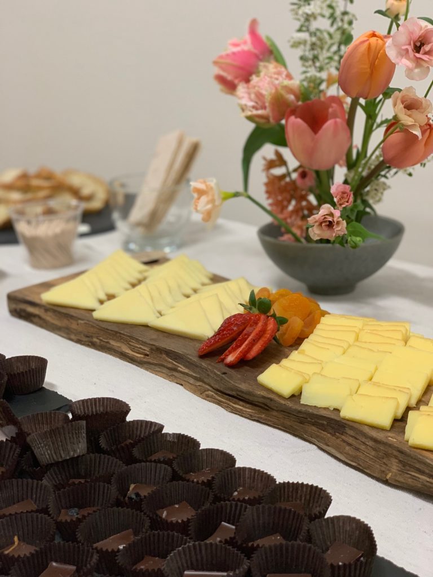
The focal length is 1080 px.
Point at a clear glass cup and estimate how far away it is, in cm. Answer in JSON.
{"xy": [163, 229], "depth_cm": 128.4}
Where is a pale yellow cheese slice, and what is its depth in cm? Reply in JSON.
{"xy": [126, 310], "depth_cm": 96.7}
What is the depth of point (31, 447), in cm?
75.5
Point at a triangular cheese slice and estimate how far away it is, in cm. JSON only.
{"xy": [186, 322], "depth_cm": 92.9}
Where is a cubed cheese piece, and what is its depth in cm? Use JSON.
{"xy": [370, 410], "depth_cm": 77.9}
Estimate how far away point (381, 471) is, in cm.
76.8
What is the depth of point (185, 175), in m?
1.27
